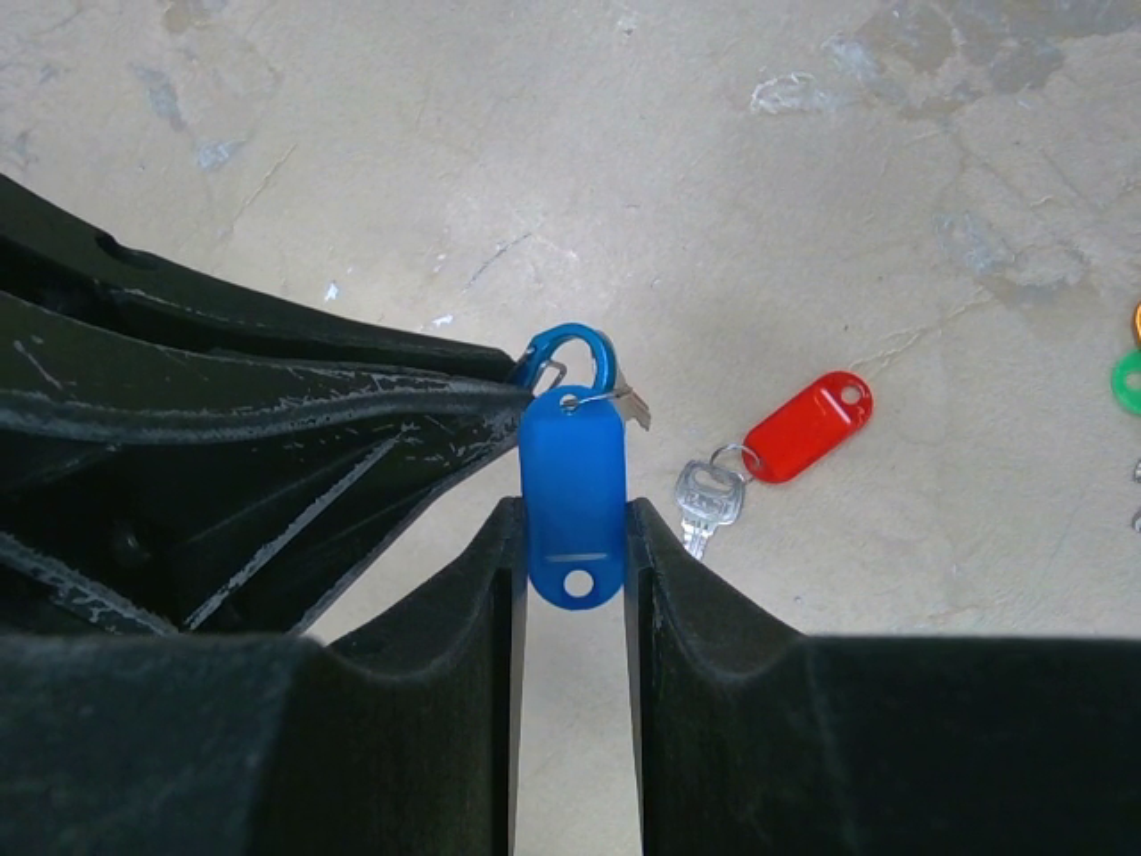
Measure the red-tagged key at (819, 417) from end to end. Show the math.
Actual size ≈ 4.8 cm
Endpoints: (749, 469), (866, 384)
Size in the image = √((866 − 749)² + (469 − 384)²) = 145 px
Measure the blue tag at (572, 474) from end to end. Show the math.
Actual size ≈ 4.7 cm
Endpoints: (572, 387), (572, 609)
Size in the image = 609 − 387 = 222 px
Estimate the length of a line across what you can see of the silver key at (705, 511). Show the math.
Actual size ≈ 2.2 cm
Endpoints: (676, 502), (733, 521)
Size in the image = √((733 − 676)² + (521 − 502)²) = 60 px
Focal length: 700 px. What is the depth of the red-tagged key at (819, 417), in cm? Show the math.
Distance = focal length × actual size / size in the image = 700 × 4.8 / 145 = 23.2 cm
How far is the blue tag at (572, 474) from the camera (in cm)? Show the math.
Distance = focal length × actual size / size in the image = 700 × 4.7 / 222 = 14.8 cm
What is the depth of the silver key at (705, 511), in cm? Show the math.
Distance = focal length × actual size / size in the image = 700 × 2.2 / 60 = 25.7 cm
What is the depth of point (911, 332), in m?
0.231
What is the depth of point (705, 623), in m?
0.081
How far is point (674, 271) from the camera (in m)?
0.253
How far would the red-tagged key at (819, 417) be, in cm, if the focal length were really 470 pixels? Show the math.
Distance = focal length × actual size / size in the image = 470 × 4.8 / 145 = 15.6 cm
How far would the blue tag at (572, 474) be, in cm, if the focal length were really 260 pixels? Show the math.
Distance = focal length × actual size / size in the image = 260 × 4.7 / 222 = 5.5 cm
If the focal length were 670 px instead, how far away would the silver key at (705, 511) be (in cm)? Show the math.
Distance = focal length × actual size / size in the image = 670 × 2.2 / 60 = 24.6 cm
